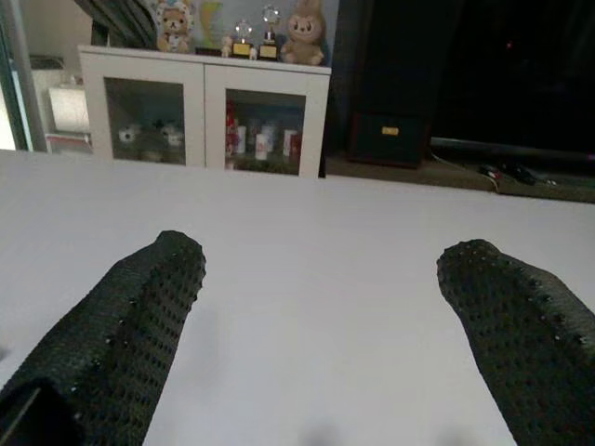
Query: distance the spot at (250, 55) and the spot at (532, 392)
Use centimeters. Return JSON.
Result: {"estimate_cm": 121.5}
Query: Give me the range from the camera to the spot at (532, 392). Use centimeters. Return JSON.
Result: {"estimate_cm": 7.0}
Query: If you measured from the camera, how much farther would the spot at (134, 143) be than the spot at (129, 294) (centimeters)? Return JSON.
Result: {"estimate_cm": 104.4}
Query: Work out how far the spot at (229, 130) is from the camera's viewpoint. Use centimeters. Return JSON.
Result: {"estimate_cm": 106.8}
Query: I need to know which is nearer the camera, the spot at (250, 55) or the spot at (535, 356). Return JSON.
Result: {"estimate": "spot at (535, 356)"}
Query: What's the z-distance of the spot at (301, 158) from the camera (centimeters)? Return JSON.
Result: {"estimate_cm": 106.8}
